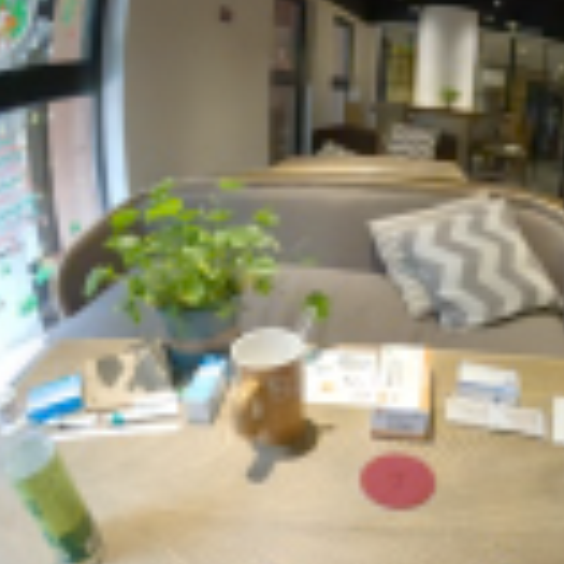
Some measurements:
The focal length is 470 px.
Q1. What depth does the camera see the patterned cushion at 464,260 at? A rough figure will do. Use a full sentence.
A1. The camera sees the patterned cushion at 464,260 at a depth of 53 inches.

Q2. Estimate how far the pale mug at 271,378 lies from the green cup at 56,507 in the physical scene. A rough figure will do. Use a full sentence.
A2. In the real scene, the green cup at 56,507 and the pale mug at 271,378 are separated by 11 inches, point to point.

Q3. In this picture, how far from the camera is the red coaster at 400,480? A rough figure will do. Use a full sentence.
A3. The photo places the red coaster at 400,480 at a depth of 20 inches.

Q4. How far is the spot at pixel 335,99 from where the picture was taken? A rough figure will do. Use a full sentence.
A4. The distance from the camera to the spot at pixel 335,99 is 216 inches.

